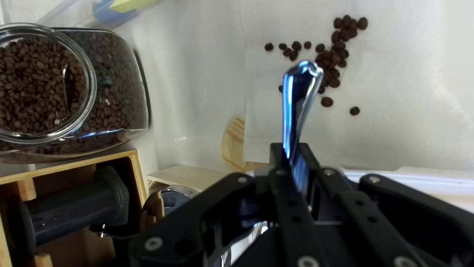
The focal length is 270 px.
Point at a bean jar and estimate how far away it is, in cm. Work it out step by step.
Position in the image: (86, 62)
Edge pixels: (74, 28), (74, 158)
Apparent span = 158 - 28 = 130 px
Real span: about 15.6 cm
Distance = focal length * real span / apparent span = 270 * 15.6 / 130 = 32.4 cm
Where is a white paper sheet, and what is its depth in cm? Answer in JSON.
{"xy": [407, 76], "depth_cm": 23.1}
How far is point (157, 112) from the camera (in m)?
0.410
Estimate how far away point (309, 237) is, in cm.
7.8
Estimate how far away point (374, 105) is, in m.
0.248
